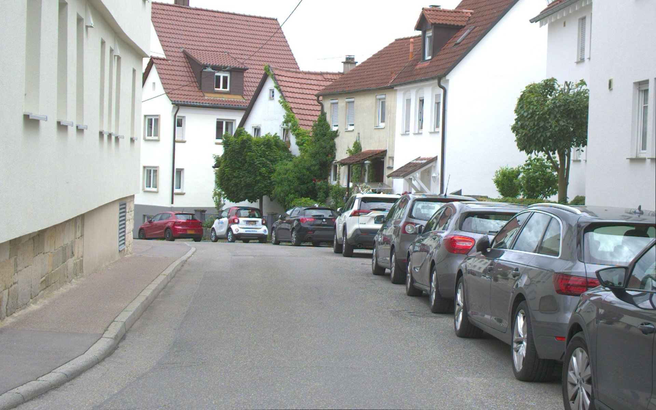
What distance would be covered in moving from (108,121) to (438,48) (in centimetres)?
2796

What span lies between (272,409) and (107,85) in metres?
10.6

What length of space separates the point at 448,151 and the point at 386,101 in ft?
23.5

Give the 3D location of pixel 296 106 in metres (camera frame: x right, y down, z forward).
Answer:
(-1.43, -4.53, 56.64)

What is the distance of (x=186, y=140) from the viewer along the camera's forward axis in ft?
210

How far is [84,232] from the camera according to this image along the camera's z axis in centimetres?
1649

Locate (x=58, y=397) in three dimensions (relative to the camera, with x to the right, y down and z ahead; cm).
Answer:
(-195, 143, 855)

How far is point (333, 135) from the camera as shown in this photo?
5196 centimetres

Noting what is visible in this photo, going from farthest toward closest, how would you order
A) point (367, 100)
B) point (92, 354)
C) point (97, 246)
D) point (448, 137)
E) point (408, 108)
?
1. point (367, 100)
2. point (408, 108)
3. point (448, 137)
4. point (97, 246)
5. point (92, 354)

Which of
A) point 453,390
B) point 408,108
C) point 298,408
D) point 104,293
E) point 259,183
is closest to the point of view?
point 298,408

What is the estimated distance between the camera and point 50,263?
13.6m

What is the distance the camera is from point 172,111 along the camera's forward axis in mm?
64299

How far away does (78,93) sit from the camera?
1444 cm

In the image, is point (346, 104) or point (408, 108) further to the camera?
point (346, 104)

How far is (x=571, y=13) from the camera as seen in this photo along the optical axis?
3395 cm

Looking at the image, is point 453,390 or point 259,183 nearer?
point 453,390

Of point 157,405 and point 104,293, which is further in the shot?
point 104,293

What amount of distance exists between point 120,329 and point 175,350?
927 millimetres

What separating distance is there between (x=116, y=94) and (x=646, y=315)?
14264 mm

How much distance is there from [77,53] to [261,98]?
2113 inches

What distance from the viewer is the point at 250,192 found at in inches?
2166

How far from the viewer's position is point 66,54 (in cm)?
1345

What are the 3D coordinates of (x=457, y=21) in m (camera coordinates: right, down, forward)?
(4.88, -6.59, 43.39)
